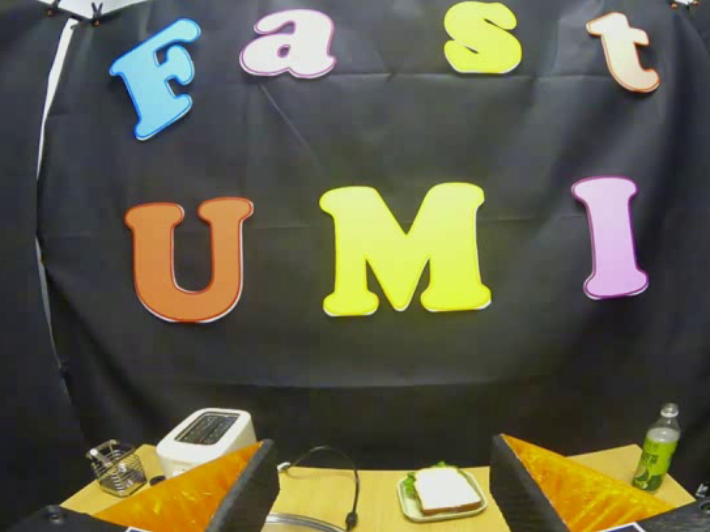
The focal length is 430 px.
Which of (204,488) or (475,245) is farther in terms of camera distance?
(475,245)

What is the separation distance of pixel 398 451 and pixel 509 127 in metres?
0.82

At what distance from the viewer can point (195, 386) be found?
0.84 meters

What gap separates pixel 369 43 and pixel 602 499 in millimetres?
982

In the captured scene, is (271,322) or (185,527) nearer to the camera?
(185,527)

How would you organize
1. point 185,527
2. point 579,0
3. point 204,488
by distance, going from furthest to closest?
point 579,0
point 204,488
point 185,527

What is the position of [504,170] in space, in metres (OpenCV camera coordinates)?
(0.307, -0.227, 0.806)

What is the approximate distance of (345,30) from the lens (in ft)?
2.70

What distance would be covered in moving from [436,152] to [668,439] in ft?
2.45

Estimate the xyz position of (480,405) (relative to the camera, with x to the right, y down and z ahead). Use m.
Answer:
(0.254, 0.329, 0.788)

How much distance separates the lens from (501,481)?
12.0 centimetres

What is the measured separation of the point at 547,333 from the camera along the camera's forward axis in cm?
77.9

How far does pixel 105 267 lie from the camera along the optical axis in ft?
2.77

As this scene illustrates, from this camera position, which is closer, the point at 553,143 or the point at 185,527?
the point at 185,527

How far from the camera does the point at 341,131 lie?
834 mm

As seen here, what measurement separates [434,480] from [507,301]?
0.42 metres

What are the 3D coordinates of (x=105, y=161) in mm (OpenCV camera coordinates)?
(-607, -283, 848)

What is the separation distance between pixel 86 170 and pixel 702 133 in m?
1.48

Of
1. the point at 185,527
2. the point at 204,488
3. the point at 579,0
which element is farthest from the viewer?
the point at 579,0

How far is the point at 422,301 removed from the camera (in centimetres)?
81.8

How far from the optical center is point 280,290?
840mm

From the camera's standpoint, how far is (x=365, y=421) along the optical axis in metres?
0.80

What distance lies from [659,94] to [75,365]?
1609mm
